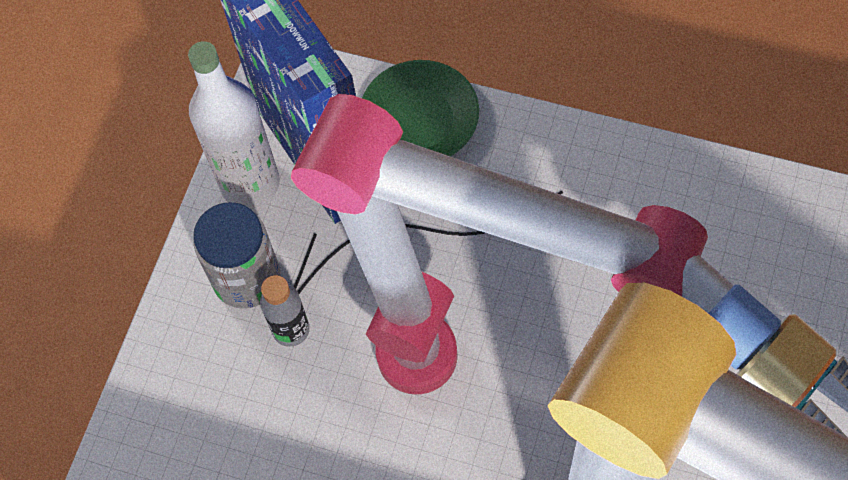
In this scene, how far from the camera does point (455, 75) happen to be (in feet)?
5.95

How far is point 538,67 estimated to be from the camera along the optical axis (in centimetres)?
254.6

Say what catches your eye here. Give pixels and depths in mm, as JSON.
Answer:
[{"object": "bottle", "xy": [231, 132], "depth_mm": 1603}, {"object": "plate", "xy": [428, 104], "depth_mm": 1816}]

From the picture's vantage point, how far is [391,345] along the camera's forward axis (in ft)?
5.08

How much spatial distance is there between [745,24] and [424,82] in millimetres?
948

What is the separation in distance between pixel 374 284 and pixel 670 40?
1285 mm

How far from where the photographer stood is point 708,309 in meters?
1.36

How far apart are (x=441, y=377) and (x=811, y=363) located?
452 millimetres

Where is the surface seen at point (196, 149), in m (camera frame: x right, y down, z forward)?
(-0.398, -0.158, 2.516)

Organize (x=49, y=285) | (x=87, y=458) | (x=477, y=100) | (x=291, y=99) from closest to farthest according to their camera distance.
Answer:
(x=291, y=99)
(x=87, y=458)
(x=477, y=100)
(x=49, y=285)

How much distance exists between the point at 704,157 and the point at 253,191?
21.81 inches

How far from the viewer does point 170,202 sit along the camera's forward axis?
2475 mm

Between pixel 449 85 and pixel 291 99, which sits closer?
pixel 291 99

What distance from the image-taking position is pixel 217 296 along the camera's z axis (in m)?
1.72

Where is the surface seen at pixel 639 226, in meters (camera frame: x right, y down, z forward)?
(0.205, -0.013, 1.365)

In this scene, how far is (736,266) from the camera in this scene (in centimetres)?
170.7

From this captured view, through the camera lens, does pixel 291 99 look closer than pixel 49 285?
Yes

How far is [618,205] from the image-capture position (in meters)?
1.75
